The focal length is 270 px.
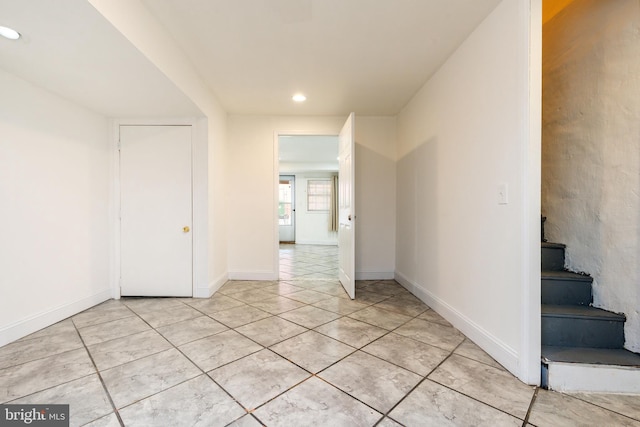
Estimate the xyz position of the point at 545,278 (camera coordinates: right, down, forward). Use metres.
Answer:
(1.66, 0.48, 1.99)

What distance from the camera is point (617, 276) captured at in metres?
1.78

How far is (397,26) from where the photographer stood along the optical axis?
2111 millimetres

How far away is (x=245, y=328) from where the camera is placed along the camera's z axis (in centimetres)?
236

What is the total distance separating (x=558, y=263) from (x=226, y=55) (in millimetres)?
3366

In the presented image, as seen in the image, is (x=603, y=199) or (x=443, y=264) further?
(x=443, y=264)

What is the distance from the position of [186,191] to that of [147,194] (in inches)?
17.9

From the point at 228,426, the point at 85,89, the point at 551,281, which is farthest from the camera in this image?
the point at 85,89

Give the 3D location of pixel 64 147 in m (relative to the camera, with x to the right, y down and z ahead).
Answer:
(-2.44, -0.63, 2.59)

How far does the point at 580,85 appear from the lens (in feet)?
6.84

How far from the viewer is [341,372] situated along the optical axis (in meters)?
1.70

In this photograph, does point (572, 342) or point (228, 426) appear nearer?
point (228, 426)

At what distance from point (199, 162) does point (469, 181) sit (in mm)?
2861

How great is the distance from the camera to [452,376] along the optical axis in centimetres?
166

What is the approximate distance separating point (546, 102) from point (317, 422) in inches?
121

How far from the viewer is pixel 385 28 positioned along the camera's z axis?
84.0 inches

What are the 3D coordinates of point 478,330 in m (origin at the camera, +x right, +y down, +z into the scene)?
(1.21, 0.89, 2.06)

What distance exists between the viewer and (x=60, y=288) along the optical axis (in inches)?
100

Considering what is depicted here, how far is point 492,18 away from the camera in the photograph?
193 cm

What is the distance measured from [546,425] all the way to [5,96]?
159 inches

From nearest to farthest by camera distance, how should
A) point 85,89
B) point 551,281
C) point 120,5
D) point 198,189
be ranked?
point 120,5
point 551,281
point 85,89
point 198,189

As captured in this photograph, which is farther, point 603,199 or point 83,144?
point 83,144

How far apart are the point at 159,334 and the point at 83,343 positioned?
52 centimetres
